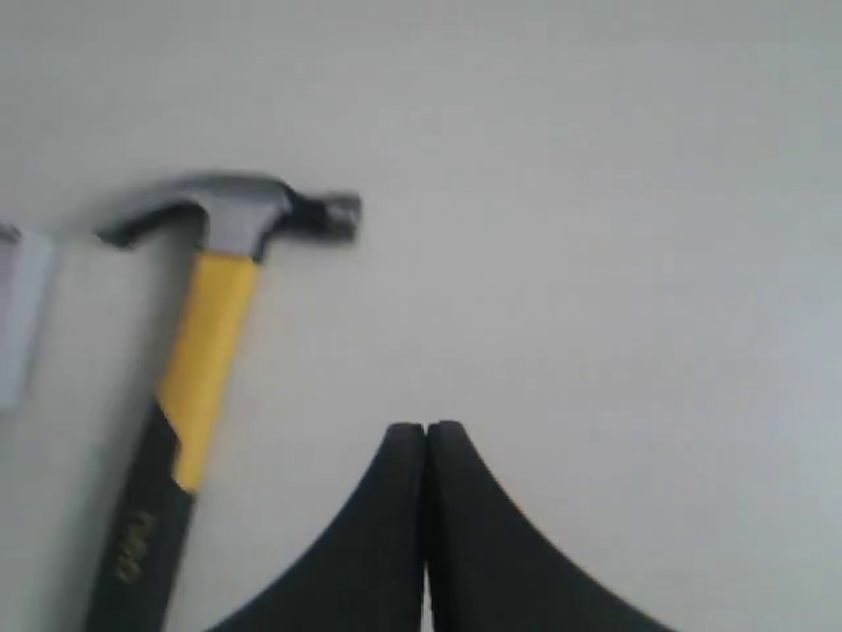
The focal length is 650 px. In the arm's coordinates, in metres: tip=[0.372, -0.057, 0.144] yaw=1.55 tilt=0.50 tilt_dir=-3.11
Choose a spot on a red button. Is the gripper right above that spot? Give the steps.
Red button: pixel (24, 316)
Where the gripper would land: (424, 421)
Error right in the picture ≈ -0.179 m
Error up in the picture ≈ 0.042 m
Picture right, in the arm's axes = (cos(yaw), sin(yaw)) = (cos(1.55), sin(1.55)) = (0.021, 1.000)
Picture up, in the arm's axes = (-sin(yaw), cos(yaw)) = (-1.000, 0.021)
Move = error right * picture right + error up * picture up = -0.179 * (0.021, 1.000) + 0.042 * (-1.000, 0.021) = (-0.046, -0.178) m
Goal = tip + move = (0.372, -0.057) + (-0.046, -0.178) = (0.326, -0.235) m
Distance to move = sqrt((-0.046)^2 + (-0.178)^2) = 0.184 m
Lined up (within 0.02 m)? 0.184 >= 0.02, so no
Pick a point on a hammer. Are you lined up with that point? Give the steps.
Hammer: pixel (199, 357)
Where the gripper would land: (424, 421)
Error right in the picture ≈ -0.095 m
Error up in the picture ≈ 0.025 m
Picture right, in the arm's axes = (cos(yaw), sin(yaw)) = (cos(1.55), sin(1.55)) = (0.021, 1.000)
Picture up, in the arm's axes = (-sin(yaw), cos(yaw)) = (-1.000, 0.021)
Move = error right * picture right + error up * picture up = -0.095 * (0.021, 1.000) + 0.025 * (-1.000, 0.021) = (-0.027, -0.094) m
Goal = tip + move = (0.372, -0.057) + (-0.027, -0.094) = (0.345, -0.151) m
Distance to move = sqrt((-0.027)^2 + (-0.094)^2) = 0.098 m
Lined up (within 0.02 m)? 0.098 >= 0.02, so no
